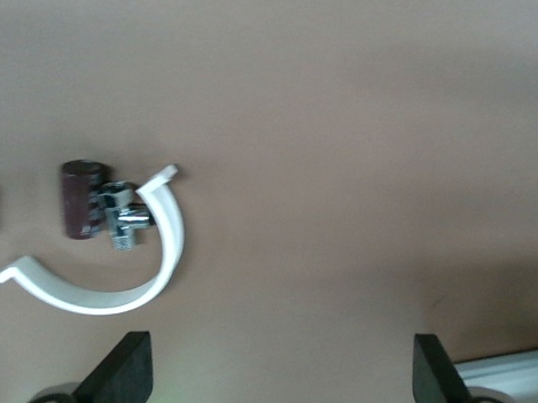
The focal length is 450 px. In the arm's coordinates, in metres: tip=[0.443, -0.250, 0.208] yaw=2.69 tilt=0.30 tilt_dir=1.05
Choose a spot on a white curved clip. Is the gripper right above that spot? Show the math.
White curved clip: pixel (108, 302)
Going straight down, the gripper lands at: (301, 166)
Offset right in the image ~ -0.183 m
Offset up in the image ~ -0.130 m
Image right, in the arm's axes = (cos(yaw), sin(yaw)) = (cos(2.69), sin(2.69)) = (-0.900, 0.436)
Image up, in the arm's axes = (-sin(yaw), cos(yaw)) = (-0.436, -0.900)
Move = offset right * image right + offset up * image up = -0.183 * (-0.900, 0.436) + (-0.130) * (-0.436, -0.900) = (0.221, 0.037) m
New position = tip + move = (0.443, -0.250) + (0.221, 0.037) = (0.664, -0.213) m
Length of the move = sqrt(0.221**2 + 0.037**2) = 0.224 m
Lined up (within 0.02 m)? 0.224 >= 0.02, so no
